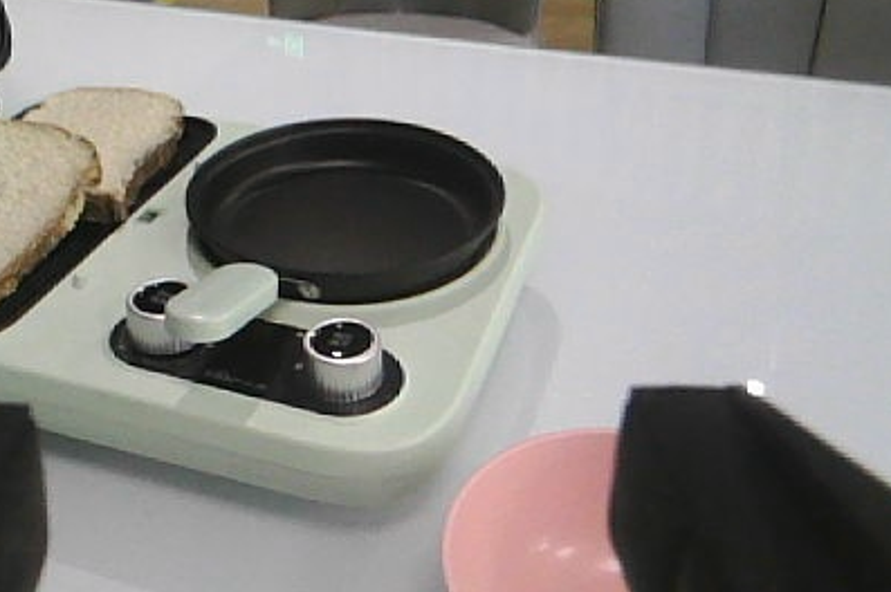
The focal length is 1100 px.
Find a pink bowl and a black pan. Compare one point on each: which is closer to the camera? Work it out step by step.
Pink bowl: at (530, 568), depth ≈ 41.2 cm
Black pan: at (362, 209), depth ≈ 58.8 cm
Depths: 41.2 < 58.8
Closer to the camera: pink bowl
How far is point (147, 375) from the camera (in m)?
0.467
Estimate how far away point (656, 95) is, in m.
0.845
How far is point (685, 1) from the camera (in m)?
1.278
